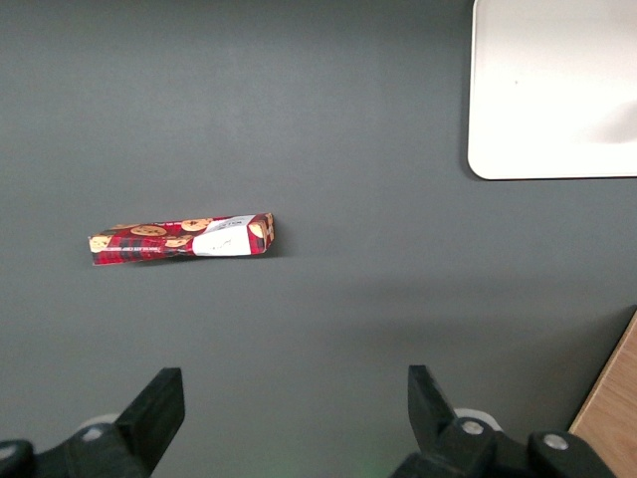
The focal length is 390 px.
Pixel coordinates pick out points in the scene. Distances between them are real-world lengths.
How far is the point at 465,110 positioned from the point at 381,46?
15.1cm

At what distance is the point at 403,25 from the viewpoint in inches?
21.29

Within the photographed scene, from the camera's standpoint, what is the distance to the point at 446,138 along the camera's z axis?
564mm

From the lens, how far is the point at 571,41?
539mm

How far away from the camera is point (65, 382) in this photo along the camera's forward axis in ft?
2.09

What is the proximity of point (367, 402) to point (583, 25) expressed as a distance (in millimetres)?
643

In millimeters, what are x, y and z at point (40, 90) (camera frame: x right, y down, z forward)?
(-411, -225, 562)

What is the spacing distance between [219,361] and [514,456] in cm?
58.7

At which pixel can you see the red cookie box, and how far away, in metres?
(183, 239), 0.531 metres

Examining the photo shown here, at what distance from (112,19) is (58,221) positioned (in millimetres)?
309

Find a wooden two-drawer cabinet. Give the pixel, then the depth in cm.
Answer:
(616, 417), 56.5 cm

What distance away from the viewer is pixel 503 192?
0.58 meters

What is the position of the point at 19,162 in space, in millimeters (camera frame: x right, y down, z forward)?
(-455, -123, 579)

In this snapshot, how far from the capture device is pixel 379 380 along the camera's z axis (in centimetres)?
62.8

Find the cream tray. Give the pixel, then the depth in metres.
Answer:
[557, 89], 0.549 metres

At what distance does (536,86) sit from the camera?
0.55 m

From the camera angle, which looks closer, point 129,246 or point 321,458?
point 129,246

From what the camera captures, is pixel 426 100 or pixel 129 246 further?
pixel 426 100

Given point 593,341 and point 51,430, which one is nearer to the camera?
point 593,341

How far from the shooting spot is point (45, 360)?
2.071 ft
